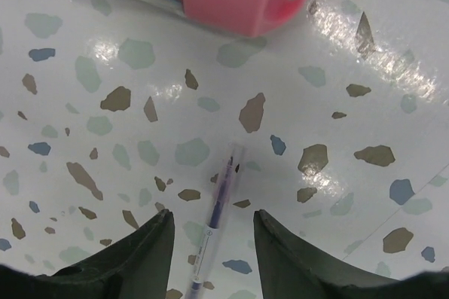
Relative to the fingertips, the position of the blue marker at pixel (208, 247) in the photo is lower.
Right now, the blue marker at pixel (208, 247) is 2.2 in from the gripper tips.
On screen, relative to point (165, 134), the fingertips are lower.
